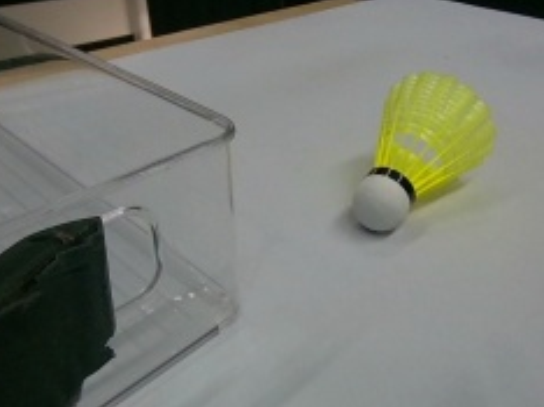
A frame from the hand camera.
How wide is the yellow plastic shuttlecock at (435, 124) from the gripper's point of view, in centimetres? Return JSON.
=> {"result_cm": 4.8}
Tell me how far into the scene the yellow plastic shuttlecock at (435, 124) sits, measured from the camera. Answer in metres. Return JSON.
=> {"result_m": 0.251}
